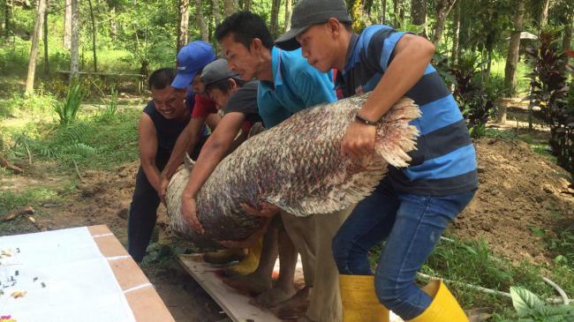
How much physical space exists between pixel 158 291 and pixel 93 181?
309cm

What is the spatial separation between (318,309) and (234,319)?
15.6 inches

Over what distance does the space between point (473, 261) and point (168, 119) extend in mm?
2082

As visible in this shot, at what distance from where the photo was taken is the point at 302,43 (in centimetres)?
175

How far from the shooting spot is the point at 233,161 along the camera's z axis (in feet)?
7.39

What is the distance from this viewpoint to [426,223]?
164 centimetres

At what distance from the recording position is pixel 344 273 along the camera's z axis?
1938 millimetres

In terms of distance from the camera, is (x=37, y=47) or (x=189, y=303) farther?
(x=37, y=47)

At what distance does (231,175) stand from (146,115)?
1142 mm

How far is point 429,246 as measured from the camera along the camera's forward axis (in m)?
1.68

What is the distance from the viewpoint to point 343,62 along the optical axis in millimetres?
1771

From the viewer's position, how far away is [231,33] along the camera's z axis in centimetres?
218

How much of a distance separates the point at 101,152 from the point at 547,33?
5825 mm

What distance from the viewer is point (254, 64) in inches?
86.5

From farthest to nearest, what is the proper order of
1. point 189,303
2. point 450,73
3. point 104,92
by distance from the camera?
point 104,92 → point 450,73 → point 189,303

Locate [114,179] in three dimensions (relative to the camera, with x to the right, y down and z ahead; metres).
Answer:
(-1.93, 0.21, 5.79)

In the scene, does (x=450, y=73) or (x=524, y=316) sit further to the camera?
(x=450, y=73)

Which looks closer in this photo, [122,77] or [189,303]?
[189,303]

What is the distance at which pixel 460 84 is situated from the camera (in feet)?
22.1

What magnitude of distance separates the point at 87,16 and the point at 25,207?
1675cm

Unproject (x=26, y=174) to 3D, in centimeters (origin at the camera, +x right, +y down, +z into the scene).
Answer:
(-299, 15, 593)

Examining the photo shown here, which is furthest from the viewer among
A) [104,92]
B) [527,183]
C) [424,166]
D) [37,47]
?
[104,92]

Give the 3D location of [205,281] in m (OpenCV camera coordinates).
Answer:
(-0.45, 0.67, 2.86)
